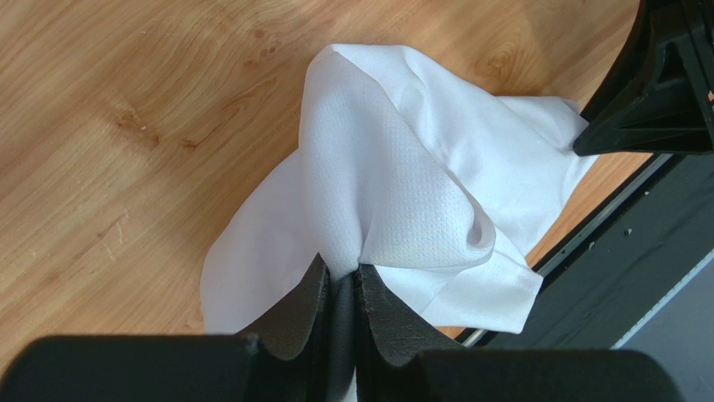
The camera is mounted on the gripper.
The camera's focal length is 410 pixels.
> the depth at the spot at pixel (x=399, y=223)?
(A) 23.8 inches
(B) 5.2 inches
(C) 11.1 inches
(B)
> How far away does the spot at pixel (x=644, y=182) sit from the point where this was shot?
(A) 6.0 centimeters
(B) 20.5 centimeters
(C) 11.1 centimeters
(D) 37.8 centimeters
(D)
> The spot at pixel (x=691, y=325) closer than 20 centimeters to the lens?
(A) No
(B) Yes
(A)
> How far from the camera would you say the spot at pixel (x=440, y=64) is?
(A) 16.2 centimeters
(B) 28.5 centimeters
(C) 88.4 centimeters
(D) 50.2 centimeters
(B)
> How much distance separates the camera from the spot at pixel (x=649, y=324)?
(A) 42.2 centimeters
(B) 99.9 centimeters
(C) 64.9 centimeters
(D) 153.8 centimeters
(A)
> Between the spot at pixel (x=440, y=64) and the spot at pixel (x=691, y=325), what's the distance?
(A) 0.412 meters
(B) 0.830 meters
(A)
